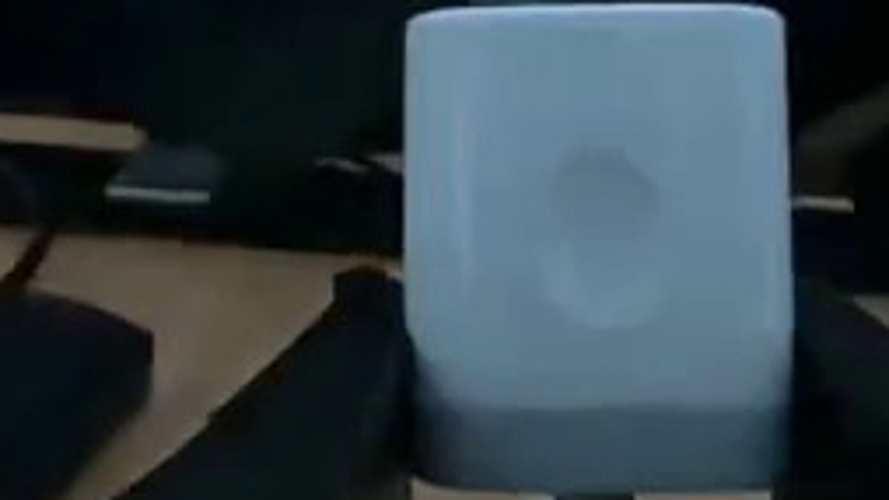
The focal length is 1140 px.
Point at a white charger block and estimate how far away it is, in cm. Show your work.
Pixel: (596, 113)
Opposite edges: (600, 8), (600, 491)
Apparent size = 491 - 8 = 483 px
Actual size ≈ 3.9 cm
Depth = focal length × actual size / apparent size = 1140 × 3.9 / 483 = 9.2 cm
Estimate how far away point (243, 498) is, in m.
0.064
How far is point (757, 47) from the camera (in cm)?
9.4
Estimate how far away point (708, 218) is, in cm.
9.3
